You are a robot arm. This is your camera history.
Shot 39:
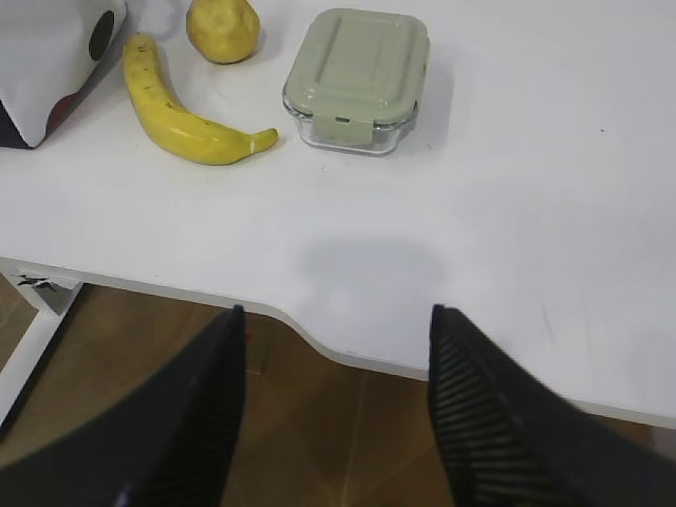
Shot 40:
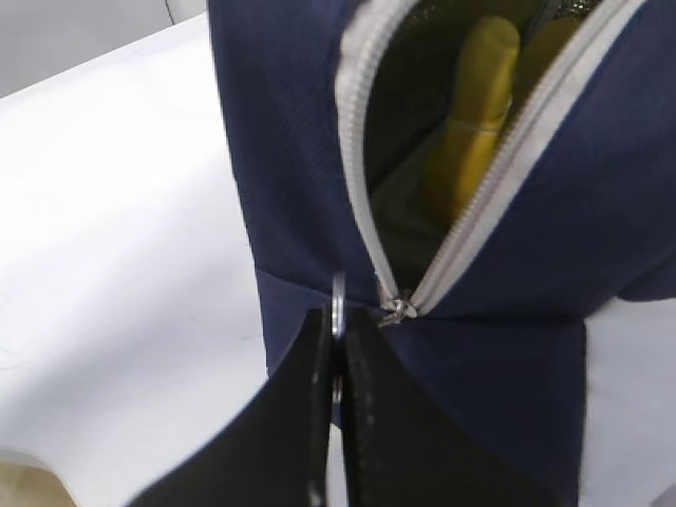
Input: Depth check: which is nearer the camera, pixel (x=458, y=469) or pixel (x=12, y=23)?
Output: Pixel (x=458, y=469).
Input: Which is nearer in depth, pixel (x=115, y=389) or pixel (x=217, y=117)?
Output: Pixel (x=115, y=389).
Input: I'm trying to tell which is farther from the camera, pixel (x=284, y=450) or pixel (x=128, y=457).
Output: Pixel (x=128, y=457).
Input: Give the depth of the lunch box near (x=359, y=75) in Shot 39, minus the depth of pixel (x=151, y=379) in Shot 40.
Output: 13.1 centimetres.
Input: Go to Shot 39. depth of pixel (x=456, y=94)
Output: Approx. 49.1 centimetres.
